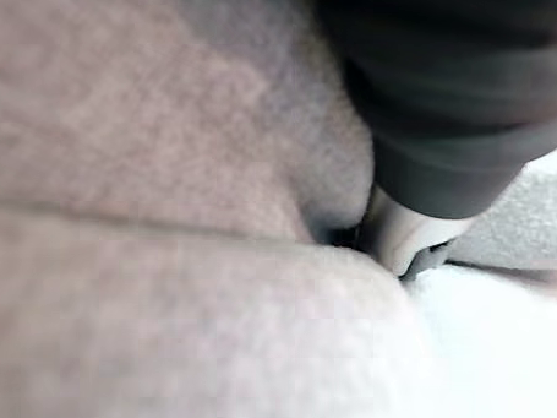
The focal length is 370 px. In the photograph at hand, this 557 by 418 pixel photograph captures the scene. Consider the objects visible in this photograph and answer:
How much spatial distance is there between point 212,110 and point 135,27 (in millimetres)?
18

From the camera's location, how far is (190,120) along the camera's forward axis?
7.0 cm

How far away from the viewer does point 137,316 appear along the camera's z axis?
2.70 inches

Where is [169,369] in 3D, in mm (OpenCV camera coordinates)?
(-20, 29, 70)

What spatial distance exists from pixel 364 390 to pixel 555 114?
2.31 inches

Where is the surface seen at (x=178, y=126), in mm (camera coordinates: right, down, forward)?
(-18, -15, 68)

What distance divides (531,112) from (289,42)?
4.6cm

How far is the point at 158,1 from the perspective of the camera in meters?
0.063

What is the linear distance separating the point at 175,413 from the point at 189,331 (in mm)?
14

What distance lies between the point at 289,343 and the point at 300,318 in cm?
1.5

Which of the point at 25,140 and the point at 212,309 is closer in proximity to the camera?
the point at 25,140

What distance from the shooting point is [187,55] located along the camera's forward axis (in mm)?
68

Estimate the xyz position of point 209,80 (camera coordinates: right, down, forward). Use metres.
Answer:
(-0.013, -0.025, 0.071)

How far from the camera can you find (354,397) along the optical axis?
0.063 metres

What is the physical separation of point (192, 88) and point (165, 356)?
0.162 ft

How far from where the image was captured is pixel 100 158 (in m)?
0.061

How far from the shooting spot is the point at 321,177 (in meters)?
0.075

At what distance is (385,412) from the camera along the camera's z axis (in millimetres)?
64

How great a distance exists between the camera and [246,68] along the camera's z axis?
73 mm

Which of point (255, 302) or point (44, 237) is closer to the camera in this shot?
point (44, 237)
